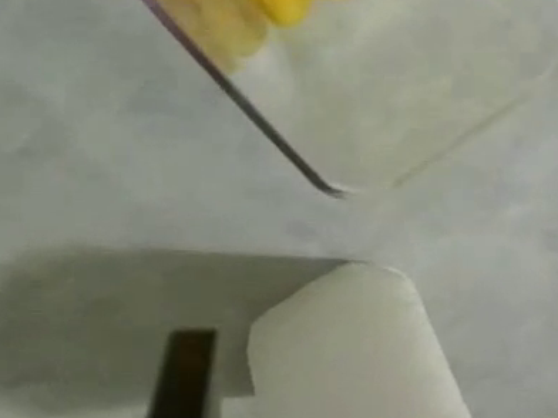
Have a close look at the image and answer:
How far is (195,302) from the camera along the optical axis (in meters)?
0.57

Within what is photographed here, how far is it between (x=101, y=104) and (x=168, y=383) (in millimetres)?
366

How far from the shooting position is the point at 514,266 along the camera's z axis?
0.60 m

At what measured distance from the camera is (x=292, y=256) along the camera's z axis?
1.855ft

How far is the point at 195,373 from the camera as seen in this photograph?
0.14m

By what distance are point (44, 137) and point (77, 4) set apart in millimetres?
69

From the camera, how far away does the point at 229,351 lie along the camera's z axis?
60.4cm

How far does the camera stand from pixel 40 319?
1.842ft

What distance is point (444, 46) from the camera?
1.348ft

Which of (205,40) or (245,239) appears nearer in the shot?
(205,40)

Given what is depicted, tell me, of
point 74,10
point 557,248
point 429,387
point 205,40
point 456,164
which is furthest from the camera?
point 557,248

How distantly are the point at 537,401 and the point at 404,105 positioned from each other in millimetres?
367

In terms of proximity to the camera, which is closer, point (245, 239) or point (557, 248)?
point (245, 239)

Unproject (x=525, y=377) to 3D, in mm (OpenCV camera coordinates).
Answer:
(159, 109, 661)

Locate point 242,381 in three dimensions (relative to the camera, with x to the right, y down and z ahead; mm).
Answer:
(-22, 104, 625)

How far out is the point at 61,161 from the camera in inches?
19.85

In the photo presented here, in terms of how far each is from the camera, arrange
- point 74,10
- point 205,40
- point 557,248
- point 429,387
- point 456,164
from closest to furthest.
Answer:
1. point 205,40
2. point 74,10
3. point 429,387
4. point 456,164
5. point 557,248

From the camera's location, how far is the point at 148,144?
507mm

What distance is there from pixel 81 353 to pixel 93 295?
4.3 cm

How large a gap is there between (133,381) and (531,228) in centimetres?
24.4

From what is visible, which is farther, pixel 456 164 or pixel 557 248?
pixel 557 248

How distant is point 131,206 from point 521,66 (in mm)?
242

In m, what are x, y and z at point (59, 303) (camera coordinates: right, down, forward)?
(-0.116, 0.050, 0.557)
